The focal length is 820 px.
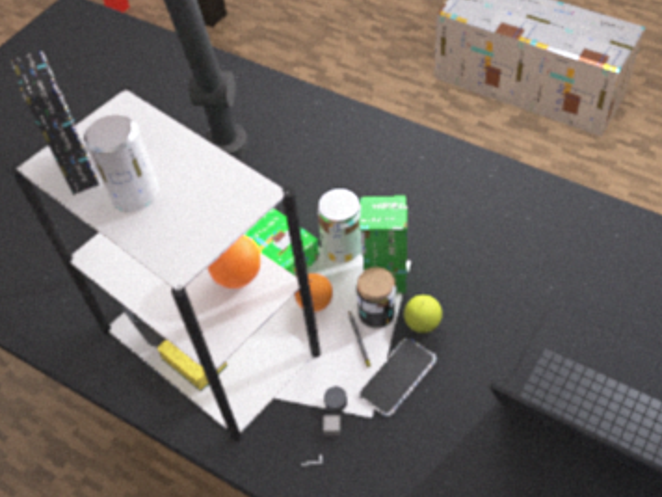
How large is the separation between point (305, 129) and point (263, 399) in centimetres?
64.8

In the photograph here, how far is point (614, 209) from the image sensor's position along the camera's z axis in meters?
1.599

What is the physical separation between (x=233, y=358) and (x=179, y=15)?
1.966 feet

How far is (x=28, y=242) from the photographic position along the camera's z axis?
5.431ft

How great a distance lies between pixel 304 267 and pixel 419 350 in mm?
319

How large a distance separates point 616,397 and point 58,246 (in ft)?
3.068

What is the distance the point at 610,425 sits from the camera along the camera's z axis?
1321 millimetres

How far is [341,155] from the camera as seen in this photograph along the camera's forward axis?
1.737 meters

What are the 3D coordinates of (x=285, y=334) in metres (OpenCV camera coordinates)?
(-0.082, 0.153, 1.478)

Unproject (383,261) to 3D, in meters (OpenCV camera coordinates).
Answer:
(0.093, 0.023, 1.438)

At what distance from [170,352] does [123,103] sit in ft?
1.450

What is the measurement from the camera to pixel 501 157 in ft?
5.583

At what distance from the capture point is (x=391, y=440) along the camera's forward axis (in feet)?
4.425

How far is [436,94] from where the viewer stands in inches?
112.47

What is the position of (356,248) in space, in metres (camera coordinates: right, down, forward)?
(0.047, 0.000, 1.542)

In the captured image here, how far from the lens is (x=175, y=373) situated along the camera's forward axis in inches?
56.97

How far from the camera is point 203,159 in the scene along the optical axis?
1152 millimetres

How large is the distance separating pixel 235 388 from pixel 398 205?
0.421 meters
